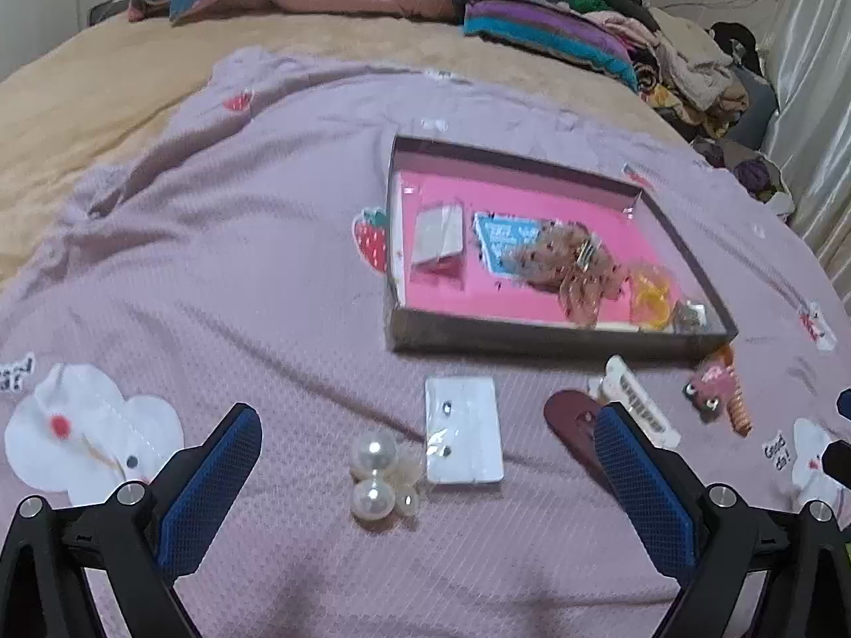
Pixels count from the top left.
Which of the white earring card at (466, 433) or the blue card at (503, 239) would a ball rolled straight from the camera at constant speed take longer to hit, if aimed at each in turn?
Answer:
the blue card
If the brown dotted bow and the pearl hair clip were towed in a line straight toward the camera, would the brown dotted bow be in front?
Answer:
no
If the image were rotated a full 360 degrees, which side would the brown dotted bow be on, right or left?
Answer:
right
If the grey packet at (439, 236) were moved to exactly where the pearl hair clip is, would it look smaller in the photo?
Answer:
no
If some code reports x(the pearl hair clip) < x(the brown dotted bow) for this photo, which way across the image, left or right, does its x-axis run?
Answer:
right
